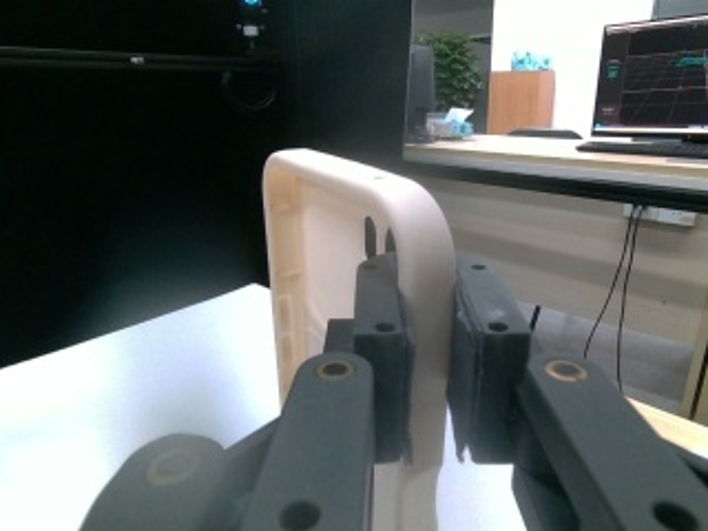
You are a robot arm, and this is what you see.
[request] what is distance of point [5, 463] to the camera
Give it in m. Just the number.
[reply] 0.38
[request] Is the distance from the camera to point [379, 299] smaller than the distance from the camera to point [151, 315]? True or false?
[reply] true
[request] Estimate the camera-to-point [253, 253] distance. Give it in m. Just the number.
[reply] 1.71
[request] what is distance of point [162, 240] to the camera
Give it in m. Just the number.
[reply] 1.47
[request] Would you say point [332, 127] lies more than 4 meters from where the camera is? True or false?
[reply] false
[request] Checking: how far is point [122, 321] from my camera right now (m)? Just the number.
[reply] 1.43
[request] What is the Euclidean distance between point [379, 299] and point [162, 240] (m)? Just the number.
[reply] 1.50
